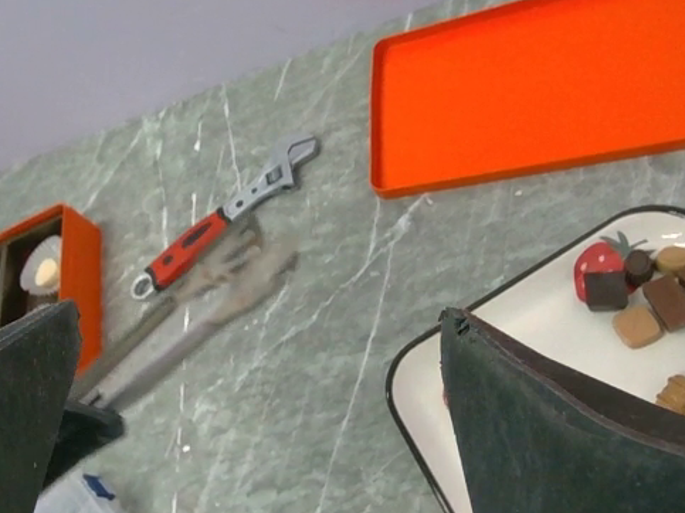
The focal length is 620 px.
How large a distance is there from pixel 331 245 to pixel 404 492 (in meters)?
0.230

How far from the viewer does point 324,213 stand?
2.006ft

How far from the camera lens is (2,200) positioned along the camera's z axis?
2.728 ft

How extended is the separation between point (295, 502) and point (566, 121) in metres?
0.397

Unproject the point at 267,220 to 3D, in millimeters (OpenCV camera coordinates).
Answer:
(-79, -38, 633)

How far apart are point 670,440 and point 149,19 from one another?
0.720m

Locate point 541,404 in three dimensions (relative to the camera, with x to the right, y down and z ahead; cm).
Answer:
(2.9, 2.2, 9.5)

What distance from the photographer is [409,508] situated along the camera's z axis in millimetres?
460

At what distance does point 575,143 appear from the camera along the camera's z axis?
1.792ft

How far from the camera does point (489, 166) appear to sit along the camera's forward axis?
0.565m

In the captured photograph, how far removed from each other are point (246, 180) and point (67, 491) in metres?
0.353

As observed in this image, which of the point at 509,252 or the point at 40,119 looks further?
the point at 40,119

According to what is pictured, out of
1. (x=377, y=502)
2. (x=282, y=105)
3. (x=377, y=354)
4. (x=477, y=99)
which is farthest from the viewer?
(x=282, y=105)

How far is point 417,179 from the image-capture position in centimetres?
58.7

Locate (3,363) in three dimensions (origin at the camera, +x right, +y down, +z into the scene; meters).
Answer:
(-0.061, 0.019, 0.104)

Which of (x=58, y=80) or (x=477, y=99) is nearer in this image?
(x=477, y=99)

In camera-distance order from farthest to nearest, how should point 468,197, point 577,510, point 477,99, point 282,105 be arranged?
point 282,105 > point 477,99 > point 468,197 > point 577,510

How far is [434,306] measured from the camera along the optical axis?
1.718 feet

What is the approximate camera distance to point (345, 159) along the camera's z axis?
0.632 m

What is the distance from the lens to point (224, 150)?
2.313ft

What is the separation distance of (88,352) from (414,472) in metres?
0.358

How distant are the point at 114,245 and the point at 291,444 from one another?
0.339 metres
